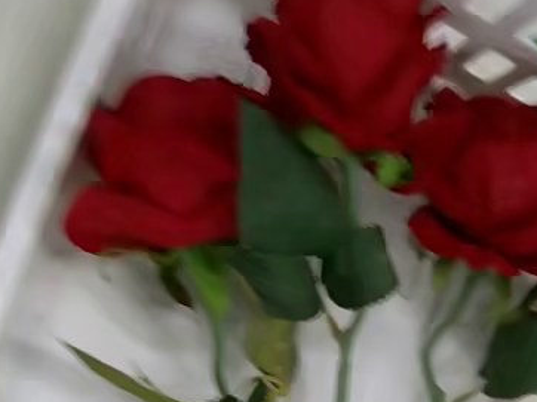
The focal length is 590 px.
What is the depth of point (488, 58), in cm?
25.0
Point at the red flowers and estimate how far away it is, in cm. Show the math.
Position in the image: (341, 111)
Edges: (274, 3), (432, 79)
Size in pixels = √((432 - 274)² + (79 - 3)²) = 175 px
Physical size ≈ 6.1 cm
Distance = focal length × physical size / size in pixels = 590 × 6.1 / 175 = 20.6 cm
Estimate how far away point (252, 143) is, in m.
0.185
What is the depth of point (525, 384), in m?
0.254
